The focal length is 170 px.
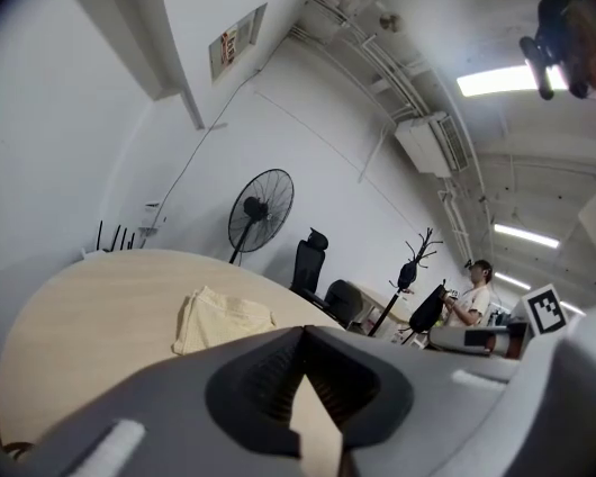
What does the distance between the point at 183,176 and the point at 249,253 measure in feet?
3.38

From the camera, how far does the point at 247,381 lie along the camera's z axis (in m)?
0.06

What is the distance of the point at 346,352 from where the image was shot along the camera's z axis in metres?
0.07

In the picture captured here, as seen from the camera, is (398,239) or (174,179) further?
(398,239)

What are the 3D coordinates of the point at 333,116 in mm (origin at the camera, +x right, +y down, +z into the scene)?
(424, -1485, 1792)

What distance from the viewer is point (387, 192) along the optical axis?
93.09 inches

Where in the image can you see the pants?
(217, 316)

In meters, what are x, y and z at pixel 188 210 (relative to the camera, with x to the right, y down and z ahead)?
(-1.062, -0.274, 1.475)

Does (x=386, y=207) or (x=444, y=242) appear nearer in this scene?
(x=386, y=207)

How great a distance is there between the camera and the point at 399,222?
261.3cm

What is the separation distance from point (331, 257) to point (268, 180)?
4.549 feet

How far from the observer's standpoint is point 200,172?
4.738 feet

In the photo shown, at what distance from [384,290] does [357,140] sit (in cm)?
261.0

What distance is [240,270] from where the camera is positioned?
798mm

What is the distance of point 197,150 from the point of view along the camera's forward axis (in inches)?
54.28

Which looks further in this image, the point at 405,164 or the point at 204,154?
the point at 405,164

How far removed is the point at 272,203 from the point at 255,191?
0.26 metres

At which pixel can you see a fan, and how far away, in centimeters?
(260, 209), 140.3 centimeters

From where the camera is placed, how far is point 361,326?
9.413 feet
